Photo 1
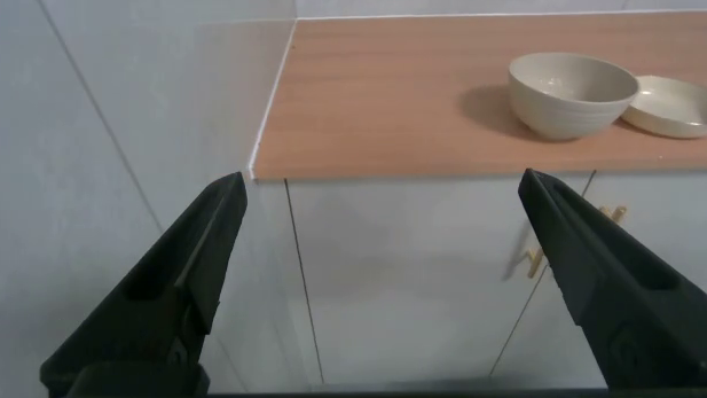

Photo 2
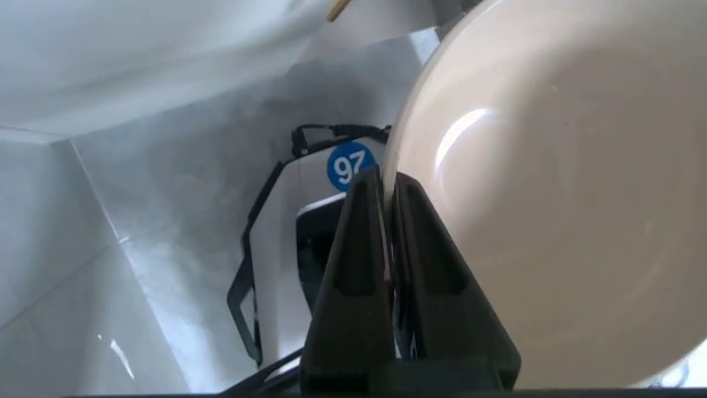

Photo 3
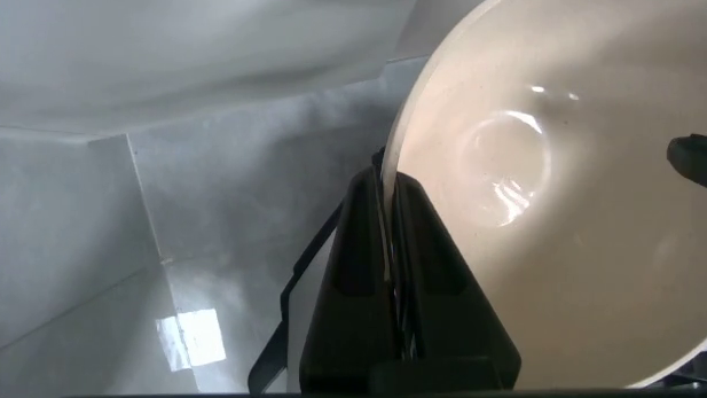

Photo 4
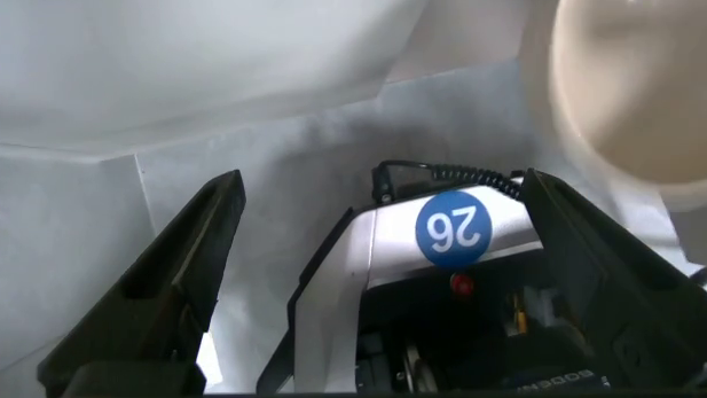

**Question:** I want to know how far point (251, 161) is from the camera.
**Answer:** In camera coordinates, point (251, 161) has a depth of 26.7 in.

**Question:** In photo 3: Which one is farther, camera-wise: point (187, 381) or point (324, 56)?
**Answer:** As for point (187, 381) and point (324, 56), the farther away is point (187, 381).

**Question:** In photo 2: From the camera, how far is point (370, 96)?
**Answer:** Point (370, 96) lies at roughly 37.3 in from the camera.

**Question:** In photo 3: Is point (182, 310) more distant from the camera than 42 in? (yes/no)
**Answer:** No

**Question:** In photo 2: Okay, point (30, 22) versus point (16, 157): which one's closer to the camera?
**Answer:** Of point (30, 22) and point (16, 157), the camera is closer to point (30, 22).

